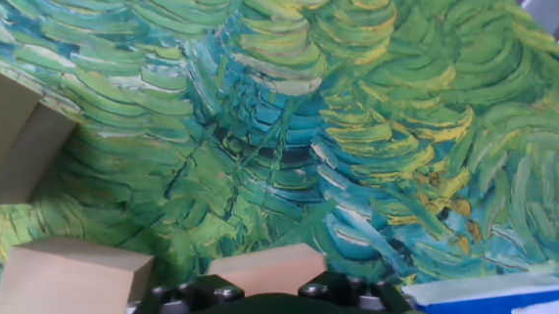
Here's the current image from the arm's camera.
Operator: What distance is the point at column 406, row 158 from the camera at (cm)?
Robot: 29.4 centimeters
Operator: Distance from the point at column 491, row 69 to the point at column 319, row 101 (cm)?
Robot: 12.4 centimeters
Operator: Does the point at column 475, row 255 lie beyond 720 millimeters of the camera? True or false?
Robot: false
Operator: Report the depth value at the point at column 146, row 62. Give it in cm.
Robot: 28.1 centimeters
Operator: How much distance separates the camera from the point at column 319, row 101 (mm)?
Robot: 291 millimeters
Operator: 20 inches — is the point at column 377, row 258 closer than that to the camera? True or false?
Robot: true
